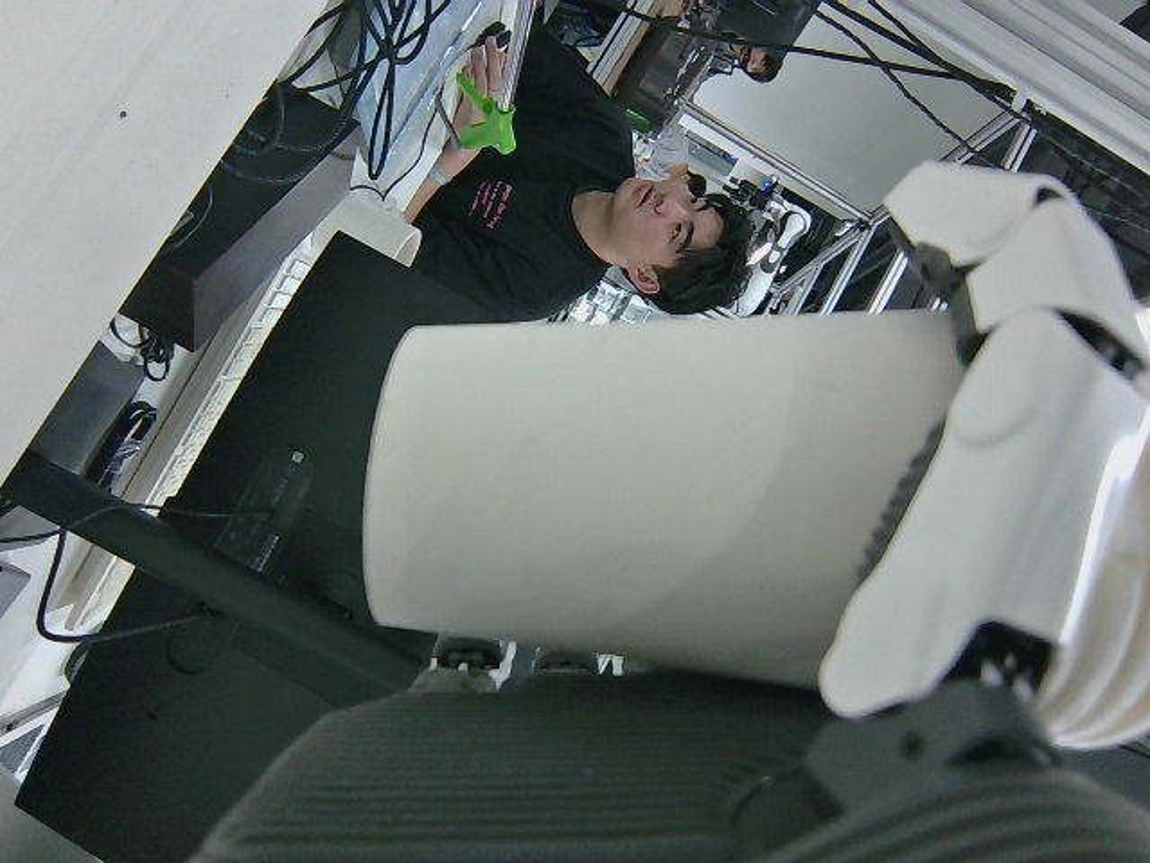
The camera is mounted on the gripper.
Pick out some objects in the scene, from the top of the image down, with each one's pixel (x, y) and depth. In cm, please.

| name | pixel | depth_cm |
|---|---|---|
| green plastic clamp | [495, 130] | 107.0 |
| black cable | [268, 142] | 58.5 |
| black cable | [151, 347] | 68.9 |
| black computer monitor | [155, 736] | 64.5 |

